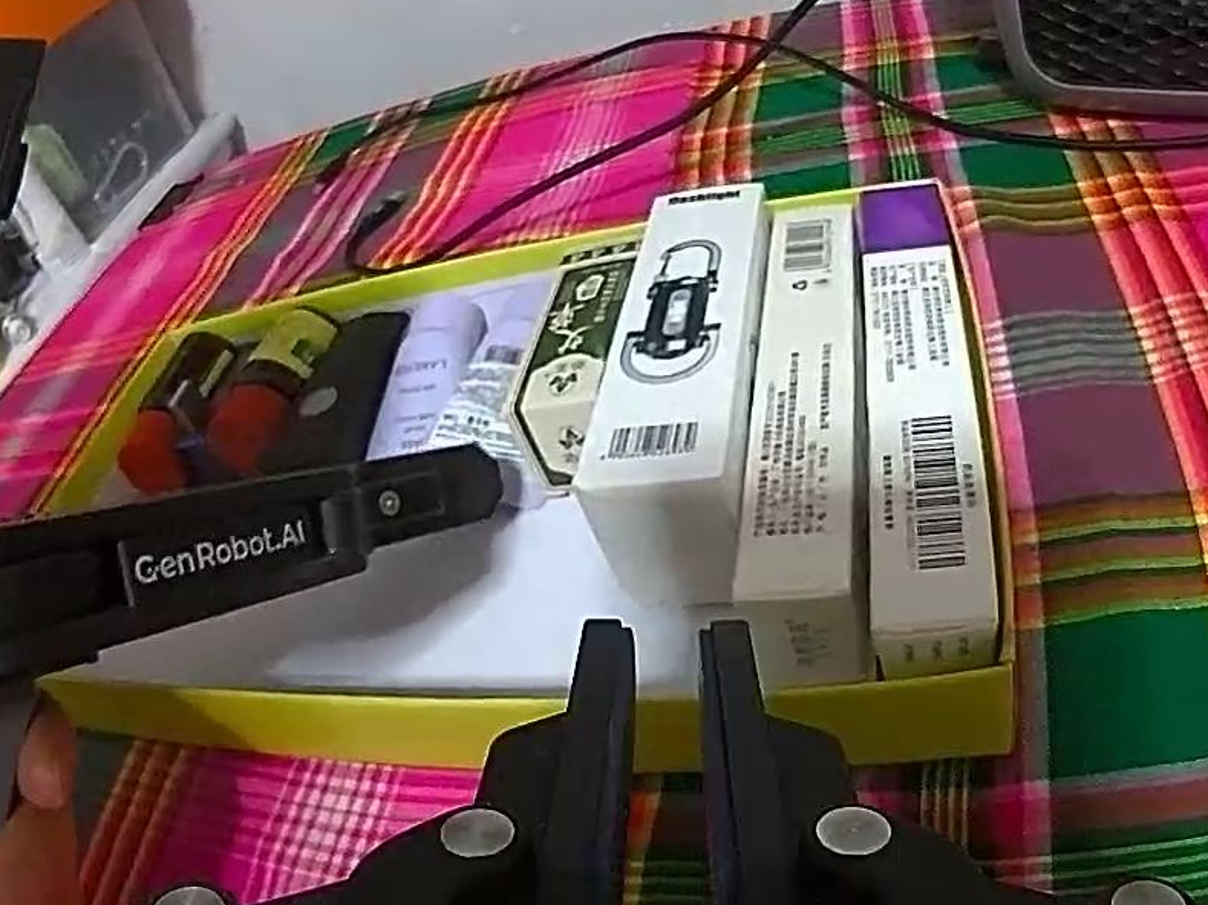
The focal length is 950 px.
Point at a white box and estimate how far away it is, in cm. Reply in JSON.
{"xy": [666, 435], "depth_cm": 18.5}
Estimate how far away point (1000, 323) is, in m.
0.247
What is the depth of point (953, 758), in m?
0.166
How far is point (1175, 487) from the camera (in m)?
0.191
